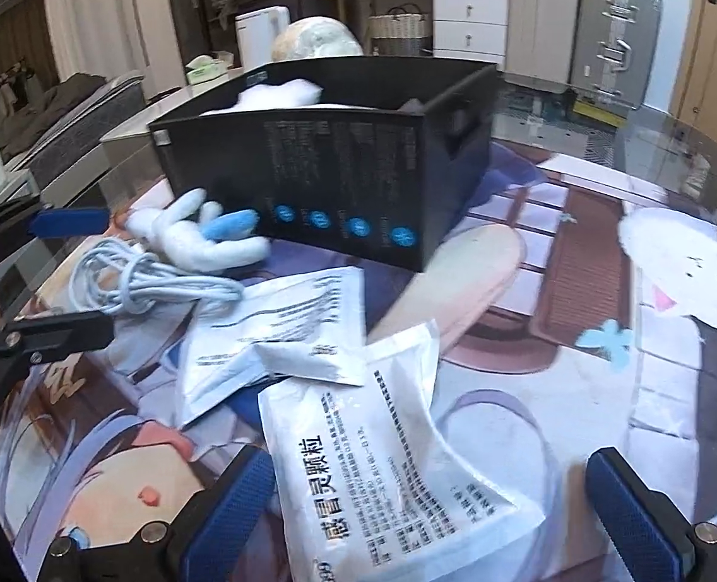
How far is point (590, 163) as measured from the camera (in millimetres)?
245

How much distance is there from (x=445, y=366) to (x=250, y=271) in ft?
0.364

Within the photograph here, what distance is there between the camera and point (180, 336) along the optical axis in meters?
0.171

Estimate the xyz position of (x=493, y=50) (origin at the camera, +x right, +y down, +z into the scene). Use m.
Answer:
(0.555, -1.146, 1.473)

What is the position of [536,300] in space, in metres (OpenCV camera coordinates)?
(0.076, 0.003, 0.154)

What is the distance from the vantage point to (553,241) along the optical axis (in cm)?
18.1

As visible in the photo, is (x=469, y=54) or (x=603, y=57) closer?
(x=603, y=57)

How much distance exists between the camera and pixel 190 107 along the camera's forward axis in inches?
8.55

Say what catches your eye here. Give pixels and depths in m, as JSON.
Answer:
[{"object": "box", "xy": [335, 160], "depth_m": 0.154}]

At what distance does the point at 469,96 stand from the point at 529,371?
12.4cm

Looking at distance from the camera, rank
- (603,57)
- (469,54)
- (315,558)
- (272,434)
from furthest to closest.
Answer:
(469,54) > (603,57) > (272,434) > (315,558)

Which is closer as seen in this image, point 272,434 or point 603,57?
point 272,434

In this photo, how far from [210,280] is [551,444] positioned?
0.155 meters

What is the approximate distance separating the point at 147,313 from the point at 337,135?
0.132 meters

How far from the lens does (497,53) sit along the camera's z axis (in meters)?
1.475

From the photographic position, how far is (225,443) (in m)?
0.128

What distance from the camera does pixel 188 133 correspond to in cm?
18.4

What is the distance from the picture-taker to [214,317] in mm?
164
